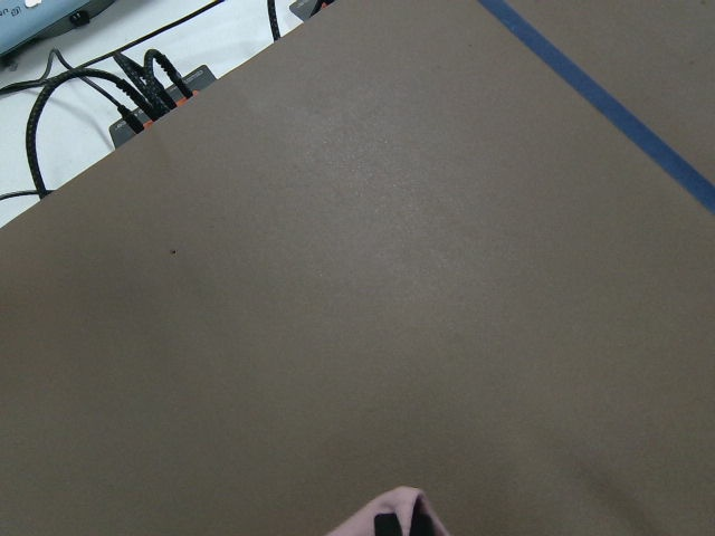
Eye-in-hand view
Operator: Could you estimate how far the spot at pixel (306, 267) is from the camera, in cm? Answer in a sentence.
Robot: The camera is separated from the spot at pixel (306, 267) by 24.8 cm.
Operator: What's the camera depth reading for the spot at pixel (209, 233), in cm? Answer in a sentence.
Robot: From where the picture was taken, the spot at pixel (209, 233) is about 26.4 cm away.
Operator: dist the spot at pixel (593, 462) to the spot at pixel (254, 364), in cm? Answer in a sentence.
Robot: distance from the spot at pixel (593, 462) to the spot at pixel (254, 364) is roughly 14.7 cm
Operator: Out of the spot at pixel (254, 364) and the spot at pixel (593, 462), which one is the farther away? Answer in a sentence.
Robot: Depth comparison of the spot at pixel (254, 364) and the spot at pixel (593, 462): the farther is the spot at pixel (254, 364).
Operator: I want to know how far the spot at pixel (306, 267) is from the spot at pixel (496, 376). Measure in cm. Answer in a sentence.
Robot: The actual distance between the spot at pixel (306, 267) and the spot at pixel (496, 376) is close to 10.0 cm.
Operator: Say the depth of the spot at pixel (509, 369). Measure in cm. Answer in a sentence.
Robot: Measured from the camera, the spot at pixel (509, 369) is 21.7 cm away.
Operator: distance the spot at pixel (472, 334) and the spot at pixel (509, 369)
Measure in cm. Answer in a sentence.
Robot: The spot at pixel (509, 369) lies at a distance from the spot at pixel (472, 334) of about 2.1 cm.
